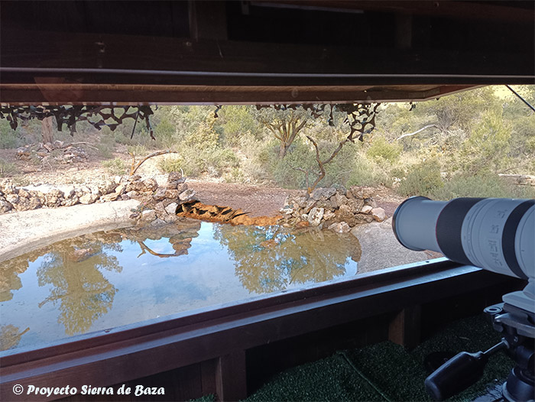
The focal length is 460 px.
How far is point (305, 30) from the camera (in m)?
0.86
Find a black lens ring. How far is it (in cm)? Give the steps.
Pixel: (511, 237)
Edge pixels: (513, 273), (518, 205)
Size in pixels = √((518 - 513)² + (273 - 205)²) = 68 px
True size ≈ 10.9 cm
Depth = focal length · true size / size in pixels = 460 · 10.9 / 68 = 73.7 cm
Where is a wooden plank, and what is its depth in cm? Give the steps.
Pixel: (406, 327)
Edge pixels: (401, 345), (412, 306)
Size in pixels = √((412 - 401)² + (345 - 306)²) = 41 px
True size ≈ 9.2 cm
Depth = focal length · true size / size in pixels = 460 · 9.2 / 41 = 103.2 cm
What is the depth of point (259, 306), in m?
0.94
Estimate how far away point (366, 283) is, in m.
1.01
